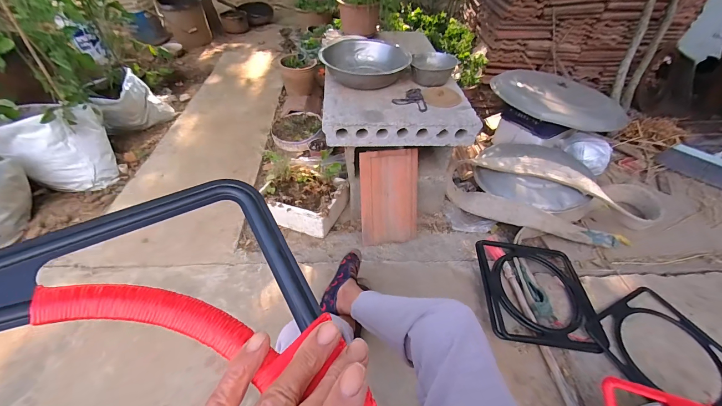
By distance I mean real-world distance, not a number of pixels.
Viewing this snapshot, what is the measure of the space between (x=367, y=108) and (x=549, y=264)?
0.823m

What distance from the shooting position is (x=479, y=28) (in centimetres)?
226.8

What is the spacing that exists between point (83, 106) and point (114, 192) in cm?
36.0

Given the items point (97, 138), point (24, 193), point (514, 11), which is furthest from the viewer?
point (514, 11)

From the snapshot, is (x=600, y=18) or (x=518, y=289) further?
(x=600, y=18)

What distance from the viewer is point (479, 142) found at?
5.764ft

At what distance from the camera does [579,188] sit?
3.900 feet

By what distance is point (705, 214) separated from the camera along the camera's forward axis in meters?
1.331

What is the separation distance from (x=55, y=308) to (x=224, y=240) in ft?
3.413

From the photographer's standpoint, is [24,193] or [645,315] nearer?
[645,315]

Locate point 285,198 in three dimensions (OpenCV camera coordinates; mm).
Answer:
(-291, -18, 1185)

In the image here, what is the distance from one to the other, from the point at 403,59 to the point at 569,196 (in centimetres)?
80.5

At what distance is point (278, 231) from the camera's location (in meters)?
0.212

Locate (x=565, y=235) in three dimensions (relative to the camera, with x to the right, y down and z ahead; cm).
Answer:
(77.4, 12.3, 116.9)

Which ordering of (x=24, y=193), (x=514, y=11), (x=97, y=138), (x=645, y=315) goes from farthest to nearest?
(x=514, y=11)
(x=97, y=138)
(x=24, y=193)
(x=645, y=315)

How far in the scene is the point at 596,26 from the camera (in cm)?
206.1

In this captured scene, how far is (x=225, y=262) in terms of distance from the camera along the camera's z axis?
107.2 centimetres

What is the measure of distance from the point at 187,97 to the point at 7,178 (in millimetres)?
1046

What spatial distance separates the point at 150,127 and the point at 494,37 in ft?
7.142

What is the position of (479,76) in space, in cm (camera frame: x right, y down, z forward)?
(78.9, -84.1, 205.8)

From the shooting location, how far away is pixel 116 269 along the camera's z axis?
3.336 ft

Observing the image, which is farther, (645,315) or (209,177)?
(209,177)

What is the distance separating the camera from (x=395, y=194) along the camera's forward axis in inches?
44.06
